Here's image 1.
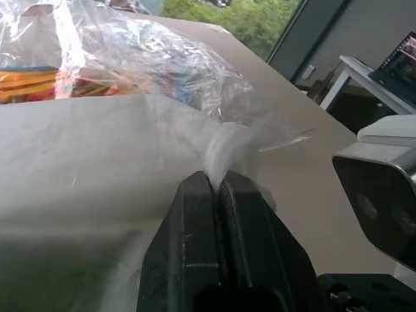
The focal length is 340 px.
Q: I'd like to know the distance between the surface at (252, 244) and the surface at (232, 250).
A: approx. 0.4 cm
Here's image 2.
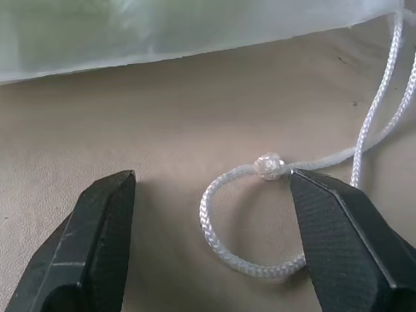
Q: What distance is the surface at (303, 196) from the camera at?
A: approx. 9.6 cm
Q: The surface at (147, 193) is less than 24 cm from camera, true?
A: yep
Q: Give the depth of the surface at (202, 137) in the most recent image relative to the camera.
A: approx. 12.0 cm
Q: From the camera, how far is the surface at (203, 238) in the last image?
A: approx. 10.0 cm
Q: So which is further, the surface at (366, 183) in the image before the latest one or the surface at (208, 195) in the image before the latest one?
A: the surface at (366, 183) in the image before the latest one
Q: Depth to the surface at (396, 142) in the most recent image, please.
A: approx. 12.8 cm
